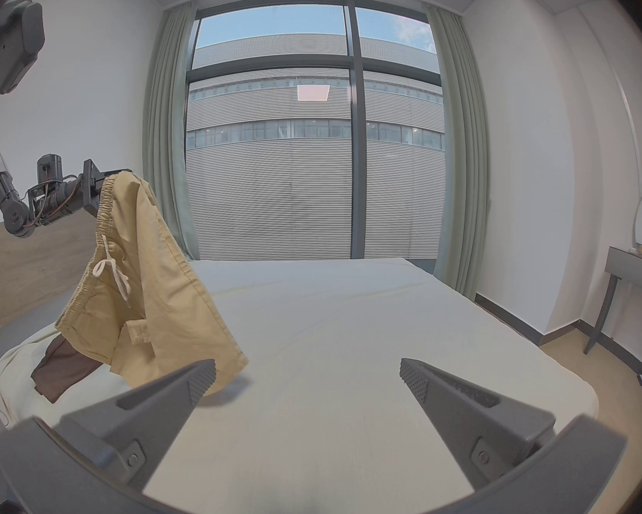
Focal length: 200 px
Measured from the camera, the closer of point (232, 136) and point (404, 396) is point (404, 396).
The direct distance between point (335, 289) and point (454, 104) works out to 5.6 feet.
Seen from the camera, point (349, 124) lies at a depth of 4.6 feet.
